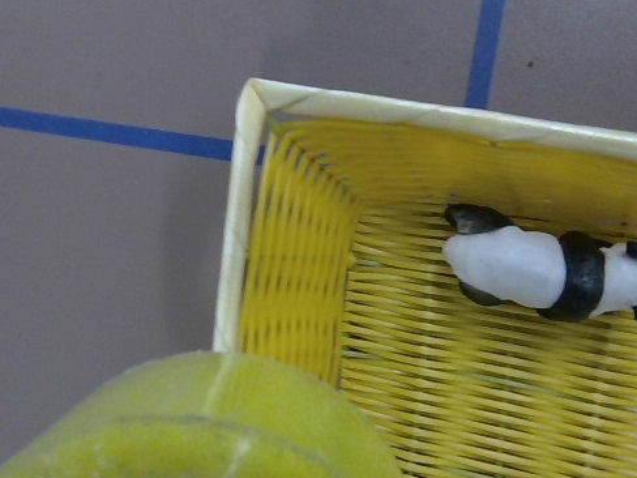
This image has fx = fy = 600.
Query: Which is farther out, point (256,392) or point (437,85)?
Result: point (437,85)
Query: Which sits in front relative to the camera, point (17,439) or point (311,257)?
Result: point (311,257)
Query: Which of these two is further from the camera: point (315,217), point (67,363)?
Result: point (67,363)
Query: How far is point (22,316) from me, looking through this camera? Use centimetres. Leave out the unit.
Result: 32.5
Query: Not the pixel distance, the real one: how far is point (437,85) from point (256,392)? Use centimetres. Leave out the unit.
Result: 20.2
Query: What is the direct line distance between point (67,363) and point (17,439)? Use centimetres. Leave out the unit.
Result: 5.2
Query: Point (311,257) to point (22,316), how far? Use centimetres. Leave out the unit.
Result: 17.1
